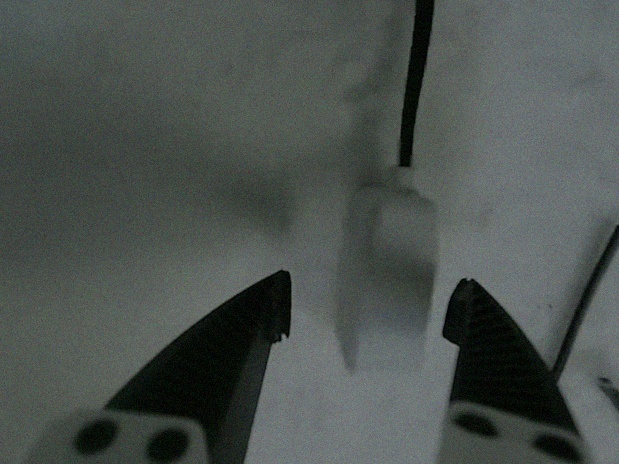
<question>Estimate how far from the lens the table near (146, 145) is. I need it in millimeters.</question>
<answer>132 millimeters</answer>
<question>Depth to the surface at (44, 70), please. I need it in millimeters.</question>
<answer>124 millimeters</answer>
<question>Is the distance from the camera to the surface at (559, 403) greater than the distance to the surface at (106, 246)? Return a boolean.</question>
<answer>false</answer>
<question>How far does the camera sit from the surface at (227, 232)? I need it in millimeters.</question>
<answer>142 millimeters</answer>
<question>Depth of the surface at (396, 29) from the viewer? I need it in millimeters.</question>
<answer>134 millimeters</answer>
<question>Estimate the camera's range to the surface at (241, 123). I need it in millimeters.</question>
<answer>134 millimeters</answer>
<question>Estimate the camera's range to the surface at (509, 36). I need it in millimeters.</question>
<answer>139 millimeters</answer>
